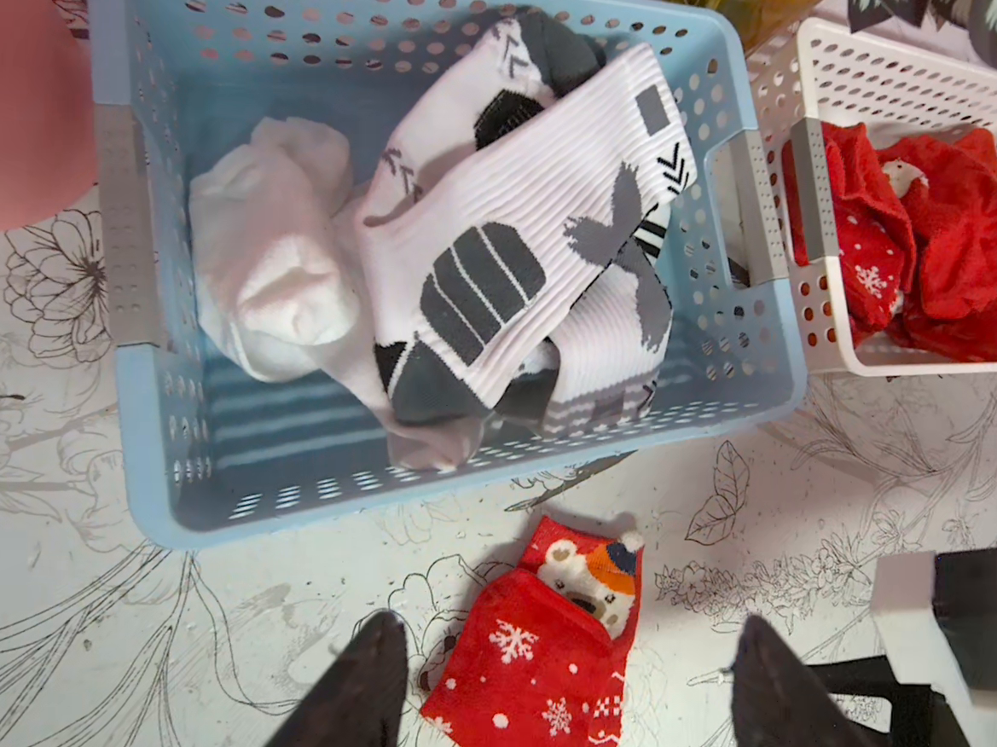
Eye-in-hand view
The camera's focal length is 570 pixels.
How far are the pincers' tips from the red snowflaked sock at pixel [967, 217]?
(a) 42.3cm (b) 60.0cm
(a) 42.3cm
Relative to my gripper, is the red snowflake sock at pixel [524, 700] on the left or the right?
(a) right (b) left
(b) left
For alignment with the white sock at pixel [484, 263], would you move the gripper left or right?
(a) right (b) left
(b) left
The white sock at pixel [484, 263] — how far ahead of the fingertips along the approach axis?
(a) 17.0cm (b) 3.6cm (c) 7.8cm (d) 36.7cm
(a) 17.0cm
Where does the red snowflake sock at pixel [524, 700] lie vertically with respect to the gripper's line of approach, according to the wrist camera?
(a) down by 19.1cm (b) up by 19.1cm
(a) down by 19.1cm
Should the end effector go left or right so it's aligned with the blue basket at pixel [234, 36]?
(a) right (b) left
(b) left
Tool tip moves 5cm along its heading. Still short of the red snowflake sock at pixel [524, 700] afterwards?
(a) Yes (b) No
(a) Yes
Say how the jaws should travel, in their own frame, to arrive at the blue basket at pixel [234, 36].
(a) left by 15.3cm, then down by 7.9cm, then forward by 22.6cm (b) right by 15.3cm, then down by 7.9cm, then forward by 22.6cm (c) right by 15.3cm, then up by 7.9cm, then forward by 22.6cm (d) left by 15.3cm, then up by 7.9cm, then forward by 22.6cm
(d) left by 15.3cm, then up by 7.9cm, then forward by 22.6cm
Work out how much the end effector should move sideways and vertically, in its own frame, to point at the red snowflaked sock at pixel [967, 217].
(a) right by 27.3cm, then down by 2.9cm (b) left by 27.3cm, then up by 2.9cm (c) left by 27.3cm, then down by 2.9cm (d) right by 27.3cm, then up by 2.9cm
(a) right by 27.3cm, then down by 2.9cm
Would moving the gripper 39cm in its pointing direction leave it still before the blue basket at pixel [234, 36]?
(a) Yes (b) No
(b) No
